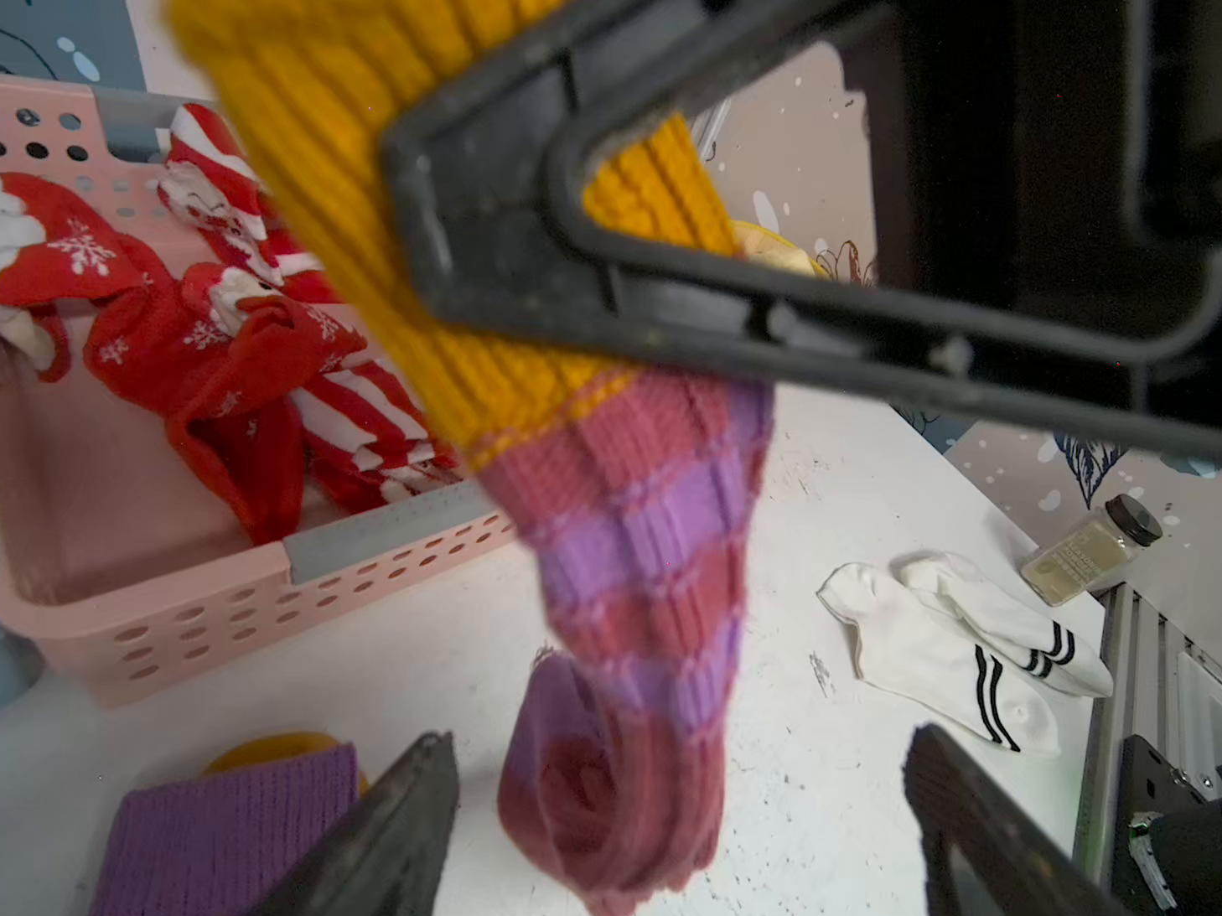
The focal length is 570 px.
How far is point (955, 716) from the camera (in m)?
0.388
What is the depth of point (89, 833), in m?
0.187
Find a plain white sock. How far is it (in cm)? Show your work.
Location: (920, 657)
Edge pixels: (819, 590), (1058, 746)
Span in the image = sqrt((1058 - 819)**2 + (746 - 590)**2) = 285 px
Actual span ~ 20.7 cm
Distance from the camera = focal length * actual span / span in the image = 570 * 20.7 / 285 = 41.4 cm
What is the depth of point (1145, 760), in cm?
42.8
